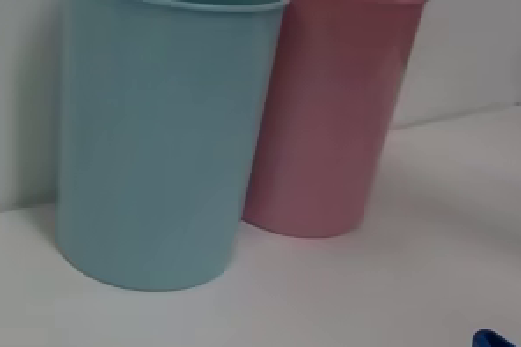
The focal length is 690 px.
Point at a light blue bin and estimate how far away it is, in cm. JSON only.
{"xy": [162, 94], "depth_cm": 43.5}
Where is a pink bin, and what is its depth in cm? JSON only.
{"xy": [342, 55], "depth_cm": 52.4}
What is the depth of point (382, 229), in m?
0.63
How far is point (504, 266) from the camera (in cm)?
59.6
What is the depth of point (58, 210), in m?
0.53
